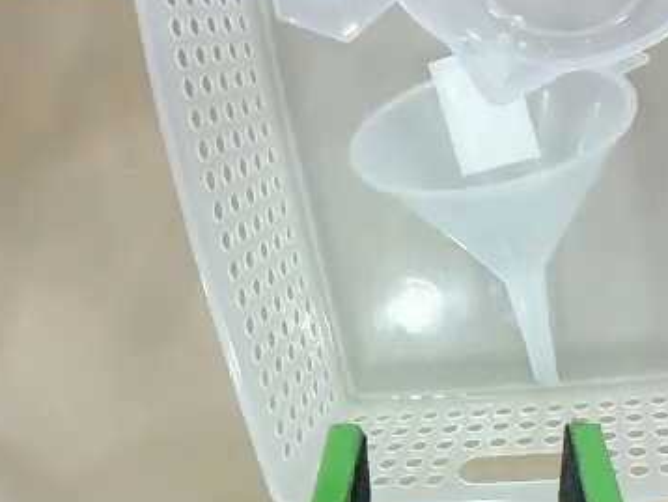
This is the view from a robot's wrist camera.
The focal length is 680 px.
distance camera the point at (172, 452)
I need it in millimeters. Depth: 398 mm.
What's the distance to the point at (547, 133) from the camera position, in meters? 0.269 m, roughly.
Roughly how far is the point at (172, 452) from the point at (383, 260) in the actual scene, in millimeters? It comes to 193 mm.
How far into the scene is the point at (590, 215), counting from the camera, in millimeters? I'd estimate 272 mm.
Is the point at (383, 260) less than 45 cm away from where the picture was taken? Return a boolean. True
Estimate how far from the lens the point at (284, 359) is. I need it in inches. About 11.5 in from the camera.
